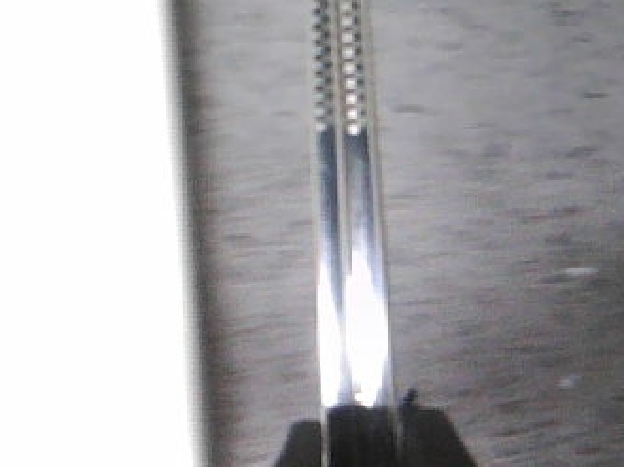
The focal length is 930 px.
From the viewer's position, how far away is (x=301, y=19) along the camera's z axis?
21.6 centimetres

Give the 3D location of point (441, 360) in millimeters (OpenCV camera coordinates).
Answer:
(28, 28, 202)

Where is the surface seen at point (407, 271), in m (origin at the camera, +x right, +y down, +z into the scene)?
(0.021, 0.008, 0.205)

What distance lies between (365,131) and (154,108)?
4.30 inches

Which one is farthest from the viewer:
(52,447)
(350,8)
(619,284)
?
(52,447)

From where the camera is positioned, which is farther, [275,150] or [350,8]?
[275,150]

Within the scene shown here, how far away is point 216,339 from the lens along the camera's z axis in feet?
0.698

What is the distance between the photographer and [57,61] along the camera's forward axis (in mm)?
226

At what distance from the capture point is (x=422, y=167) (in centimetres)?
20.7

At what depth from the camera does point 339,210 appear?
0.388 ft

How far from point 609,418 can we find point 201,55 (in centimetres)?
12.3

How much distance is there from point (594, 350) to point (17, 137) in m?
0.142

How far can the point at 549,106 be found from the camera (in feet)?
0.664

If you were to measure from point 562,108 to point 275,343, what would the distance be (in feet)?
0.269

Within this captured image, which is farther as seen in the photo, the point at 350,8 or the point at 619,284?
the point at 619,284

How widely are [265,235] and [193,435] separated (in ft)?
0.154

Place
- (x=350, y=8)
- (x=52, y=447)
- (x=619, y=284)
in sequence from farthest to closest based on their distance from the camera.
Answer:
(x=52, y=447) → (x=619, y=284) → (x=350, y=8)

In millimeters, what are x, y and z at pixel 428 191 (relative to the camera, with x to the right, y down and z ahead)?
(26, -9, 206)

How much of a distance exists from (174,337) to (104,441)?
1.16 inches

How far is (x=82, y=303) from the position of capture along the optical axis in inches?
8.63

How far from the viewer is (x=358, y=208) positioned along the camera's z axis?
0.384ft

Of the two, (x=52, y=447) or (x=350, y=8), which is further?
(x=52, y=447)

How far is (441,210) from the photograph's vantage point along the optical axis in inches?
8.08
